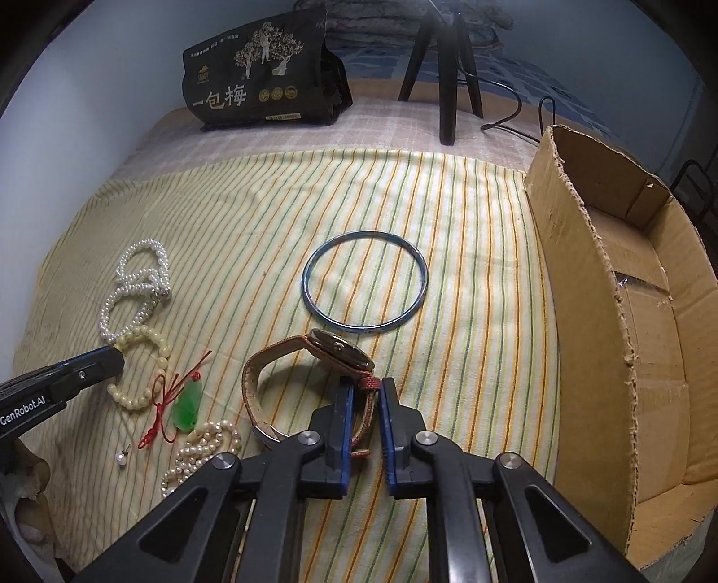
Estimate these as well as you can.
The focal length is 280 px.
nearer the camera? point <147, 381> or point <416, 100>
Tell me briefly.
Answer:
Point <147, 381>.
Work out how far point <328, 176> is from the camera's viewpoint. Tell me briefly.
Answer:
0.198m.
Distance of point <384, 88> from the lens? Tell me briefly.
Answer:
Close to 0.312m.
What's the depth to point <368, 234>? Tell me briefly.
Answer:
0.168m, roughly.
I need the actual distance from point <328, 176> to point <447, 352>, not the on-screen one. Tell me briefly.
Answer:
Just about 0.159m.
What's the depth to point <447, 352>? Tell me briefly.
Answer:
Its depth is about 0.131m.
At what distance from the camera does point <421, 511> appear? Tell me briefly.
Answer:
That's 0.098m.
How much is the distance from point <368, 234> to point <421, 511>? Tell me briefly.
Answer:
roughly 0.156m
